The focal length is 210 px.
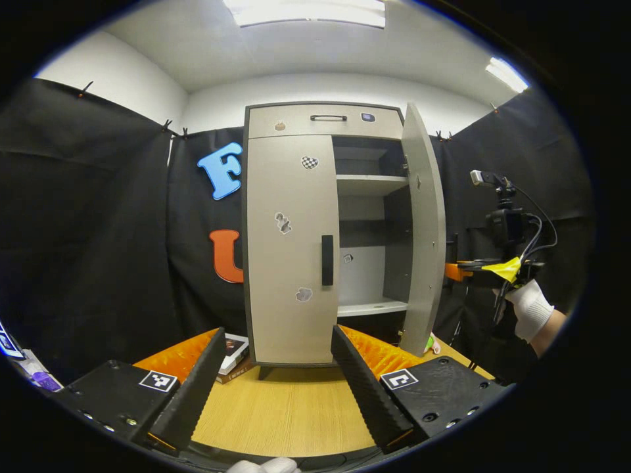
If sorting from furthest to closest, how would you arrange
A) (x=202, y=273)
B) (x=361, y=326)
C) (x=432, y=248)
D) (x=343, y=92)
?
(x=343, y=92)
(x=202, y=273)
(x=361, y=326)
(x=432, y=248)

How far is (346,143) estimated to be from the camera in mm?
621

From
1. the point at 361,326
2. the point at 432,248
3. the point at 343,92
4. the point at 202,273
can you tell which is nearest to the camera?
the point at 432,248

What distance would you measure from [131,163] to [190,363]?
40.67 inches

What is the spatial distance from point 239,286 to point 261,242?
0.552 metres

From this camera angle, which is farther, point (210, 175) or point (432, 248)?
point (210, 175)

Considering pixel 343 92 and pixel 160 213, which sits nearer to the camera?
pixel 160 213

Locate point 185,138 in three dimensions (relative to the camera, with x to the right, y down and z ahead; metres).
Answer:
(-0.741, -0.677, 0.941)

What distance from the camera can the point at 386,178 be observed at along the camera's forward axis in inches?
22.92

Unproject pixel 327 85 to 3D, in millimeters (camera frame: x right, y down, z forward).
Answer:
(165, -1422, 1324)

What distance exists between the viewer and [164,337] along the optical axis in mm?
741

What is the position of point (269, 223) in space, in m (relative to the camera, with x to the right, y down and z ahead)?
(-0.118, -0.040, 0.538)

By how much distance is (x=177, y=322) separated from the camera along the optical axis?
2.818 ft

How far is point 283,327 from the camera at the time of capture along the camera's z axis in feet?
1.818

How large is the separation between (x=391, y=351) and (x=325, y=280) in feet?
1.436

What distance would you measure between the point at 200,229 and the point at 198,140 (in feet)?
1.959

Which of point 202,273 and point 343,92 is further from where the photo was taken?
point 343,92

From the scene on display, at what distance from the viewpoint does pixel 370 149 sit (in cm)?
67.2

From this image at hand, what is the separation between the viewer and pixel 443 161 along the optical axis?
987 millimetres

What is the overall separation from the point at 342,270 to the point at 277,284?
0.354 metres

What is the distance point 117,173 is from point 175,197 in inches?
14.89

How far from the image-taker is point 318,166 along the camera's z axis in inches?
21.85

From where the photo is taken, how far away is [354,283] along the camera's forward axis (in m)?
0.834
